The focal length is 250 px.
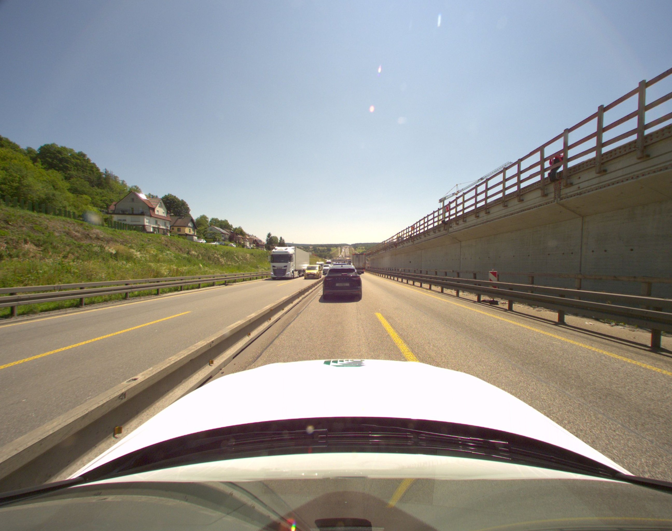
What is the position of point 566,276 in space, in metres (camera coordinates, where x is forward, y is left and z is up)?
(8.81, -7.91, -0.44)

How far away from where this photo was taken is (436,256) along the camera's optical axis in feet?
82.5

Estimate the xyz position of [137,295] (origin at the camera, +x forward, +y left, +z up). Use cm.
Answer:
(1262, 1020, -157)

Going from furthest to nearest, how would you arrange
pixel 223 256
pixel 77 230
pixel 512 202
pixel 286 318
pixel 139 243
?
pixel 223 256, pixel 139 243, pixel 77 230, pixel 512 202, pixel 286 318

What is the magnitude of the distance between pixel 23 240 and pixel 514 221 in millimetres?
27302

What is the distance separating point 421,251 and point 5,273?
3047 centimetres

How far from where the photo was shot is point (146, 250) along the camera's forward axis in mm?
25817

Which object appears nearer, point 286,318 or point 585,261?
point 286,318

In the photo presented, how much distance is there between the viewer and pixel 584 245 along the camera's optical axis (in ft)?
31.8

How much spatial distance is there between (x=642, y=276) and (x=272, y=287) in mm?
18163

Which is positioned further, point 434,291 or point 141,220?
point 141,220

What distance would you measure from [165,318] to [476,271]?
14910mm

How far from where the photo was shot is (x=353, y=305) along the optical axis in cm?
989

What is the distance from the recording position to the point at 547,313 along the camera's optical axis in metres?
7.83

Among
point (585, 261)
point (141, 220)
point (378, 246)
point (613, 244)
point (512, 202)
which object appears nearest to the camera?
point (613, 244)

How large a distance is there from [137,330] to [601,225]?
15027mm

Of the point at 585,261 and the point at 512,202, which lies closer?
the point at 585,261

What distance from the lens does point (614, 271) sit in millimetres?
8667

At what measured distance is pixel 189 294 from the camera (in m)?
13.9

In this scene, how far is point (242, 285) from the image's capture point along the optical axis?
20.9 metres

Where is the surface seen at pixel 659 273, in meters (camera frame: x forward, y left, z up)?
(7.41, -9.40, -0.29)

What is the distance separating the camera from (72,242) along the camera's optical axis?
1831 centimetres

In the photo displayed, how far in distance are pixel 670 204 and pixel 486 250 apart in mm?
9264
